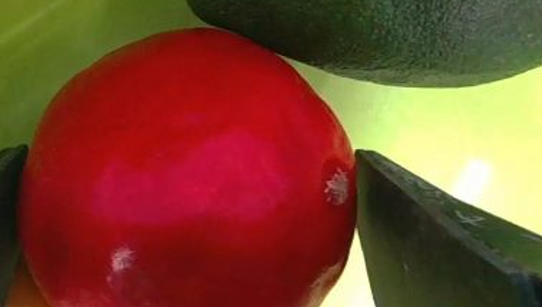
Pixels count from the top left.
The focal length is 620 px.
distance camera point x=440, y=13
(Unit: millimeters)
Around 126 mm.

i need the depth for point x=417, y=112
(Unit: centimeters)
Around 18.7 cm.

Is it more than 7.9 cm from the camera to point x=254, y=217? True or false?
True.

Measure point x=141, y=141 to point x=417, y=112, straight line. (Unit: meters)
Around 0.101 m.

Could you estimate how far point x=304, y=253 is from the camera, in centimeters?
Around 11.9 cm.

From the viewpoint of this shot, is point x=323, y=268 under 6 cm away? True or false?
False.

